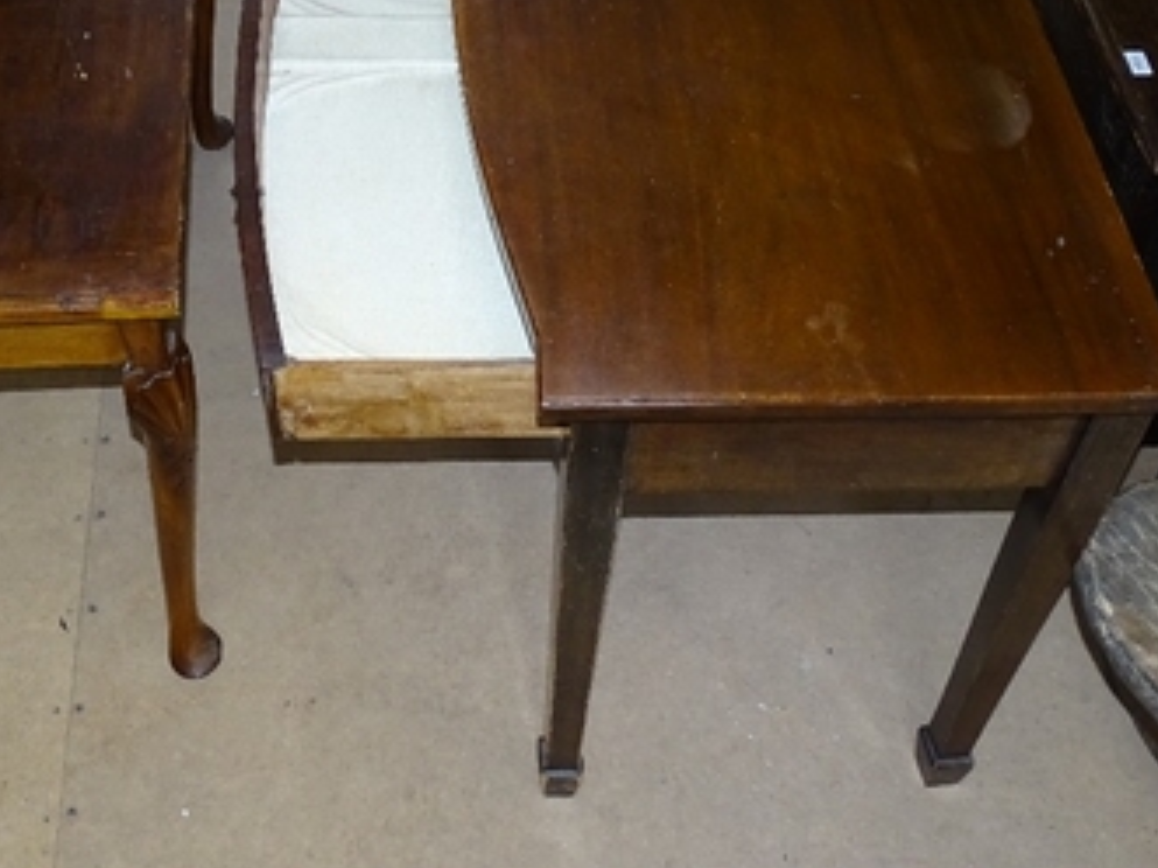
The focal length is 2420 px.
Which of the table apron near <848, 456> and the open drawer near <369, 127> is at the greater distance from the camera?
Farther: the open drawer
